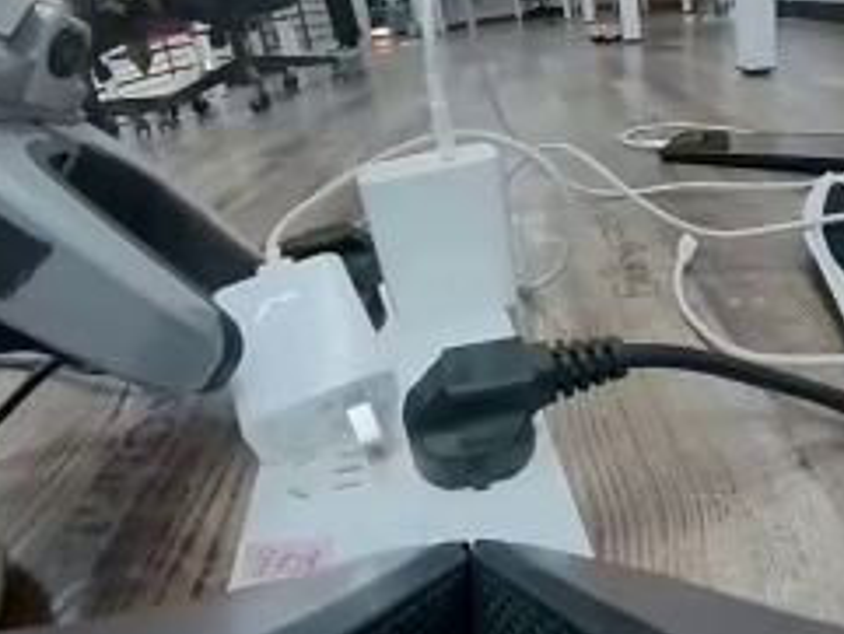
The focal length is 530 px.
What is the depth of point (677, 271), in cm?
26.5
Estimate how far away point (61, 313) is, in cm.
11.1
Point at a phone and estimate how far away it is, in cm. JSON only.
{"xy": [698, 145], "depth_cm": 43.9}
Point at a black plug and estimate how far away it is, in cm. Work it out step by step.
Location: (471, 411)
Endpoints: (459, 348), (535, 427)
Span in the image = √((535 − 459)² + (427 − 348)²) = 110 px
Actual span ≈ 2.8 cm
Depth = focal length × actual span / span in the image = 530 × 2.8 / 110 = 13.5 cm
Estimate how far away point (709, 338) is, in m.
0.215
